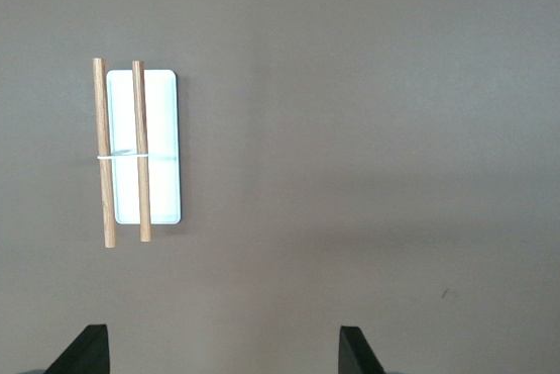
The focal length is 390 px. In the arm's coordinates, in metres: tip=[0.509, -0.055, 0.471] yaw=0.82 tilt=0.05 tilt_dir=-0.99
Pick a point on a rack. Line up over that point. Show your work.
Rack: at (139, 153)
Spot straight below the gripper: (245, 198)
Error right in the picture ≈ -0.137 m
Error up in the picture ≈ 0.079 m
Picture right, in the arm's axes = (cos(yaw), sin(yaw)) = (cos(0.82), sin(0.82)) = (0.682, 0.731)
Picture up, in the arm's axes = (-sin(yaw), cos(yaw)) = (-0.731, 0.682)
Move = error right × picture right + error up × picture up = -0.137 × (0.682, 0.731) + 0.079 × (-0.731, 0.682) = (-0.151, -0.046) m
New position = tip + move = (0.509, -0.055) + (-0.151, -0.046) = (0.358, -0.101) m
Length of the move = √((-0.151)² + (-0.046)²) = 0.158 m
Lined up already (within 0.02 m)? 0.158 ≥ 0.02, so no
